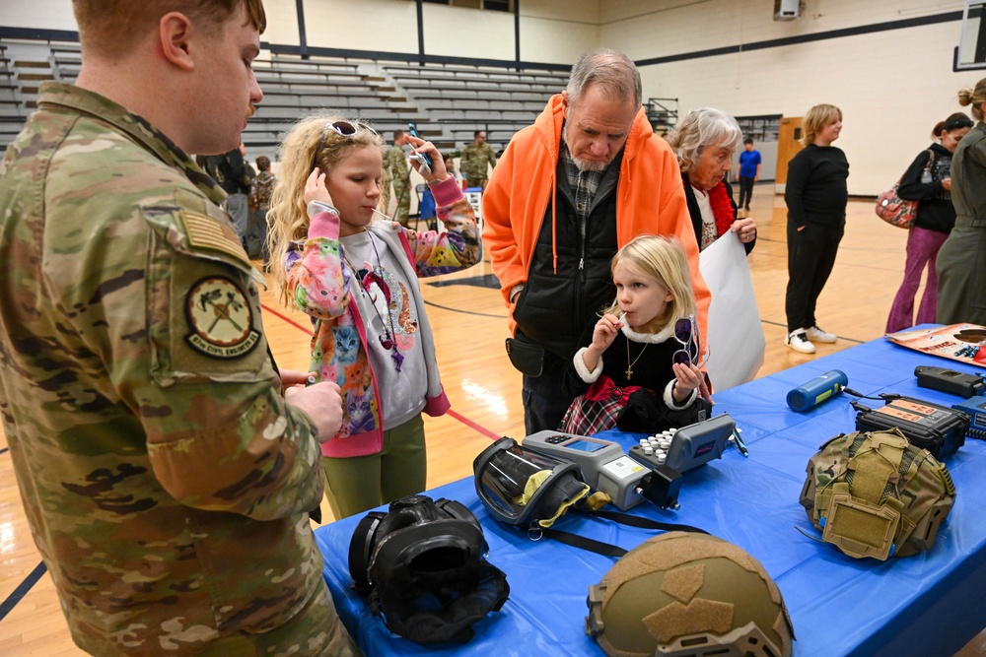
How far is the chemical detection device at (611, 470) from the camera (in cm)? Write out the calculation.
Endpoints: (526, 436), (676, 509)
Real span ≈ 39.9 cm
Apparent span = √((676 − 526)² + (509 − 436)²) = 167 px
Focal length ≈ 590 px
Distance from the camera = focal length × real span ÷ apparent span = 590 × 39.9 ÷ 167 = 141.0 cm
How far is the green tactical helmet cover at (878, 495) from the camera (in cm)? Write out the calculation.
Endpoints: (799, 496), (956, 496)
Real span ≈ 33.0 cm
Apparent span = 956 − 799 = 157 px
Distance from the camera = focal length × real span ÷ apparent span = 590 × 33.0 ÷ 157 = 124.0 cm
